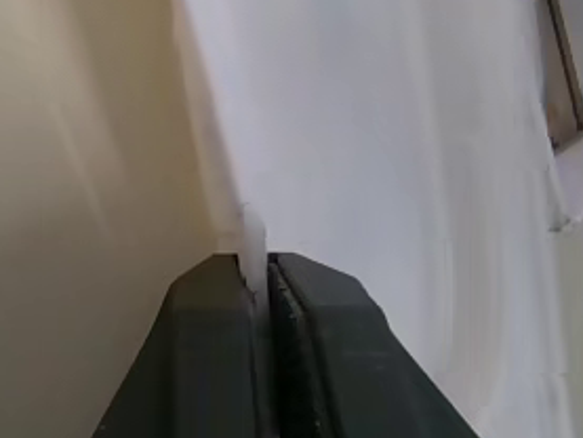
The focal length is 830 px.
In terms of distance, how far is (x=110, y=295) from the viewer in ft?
0.321

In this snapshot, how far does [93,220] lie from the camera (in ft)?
0.319

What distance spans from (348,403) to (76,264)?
40mm

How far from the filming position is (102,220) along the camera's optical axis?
9.8cm

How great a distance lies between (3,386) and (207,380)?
0.094 ft

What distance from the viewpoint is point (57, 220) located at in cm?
9.3

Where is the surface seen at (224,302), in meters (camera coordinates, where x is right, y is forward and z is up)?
(-0.006, 0.079, -0.008)

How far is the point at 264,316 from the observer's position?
0.086 metres

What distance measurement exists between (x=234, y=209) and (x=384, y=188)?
0.048 meters

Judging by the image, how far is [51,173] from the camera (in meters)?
0.094

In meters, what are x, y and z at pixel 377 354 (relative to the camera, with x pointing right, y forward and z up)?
(0.007, 0.075, -0.012)

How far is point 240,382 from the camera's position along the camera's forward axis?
69 mm

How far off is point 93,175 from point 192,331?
0.107 feet

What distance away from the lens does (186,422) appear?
0.065 m

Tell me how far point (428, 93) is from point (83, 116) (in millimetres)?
90

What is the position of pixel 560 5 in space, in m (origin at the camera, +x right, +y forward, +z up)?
(0.083, 0.272, 0.067)

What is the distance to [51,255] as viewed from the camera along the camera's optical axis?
0.092 metres
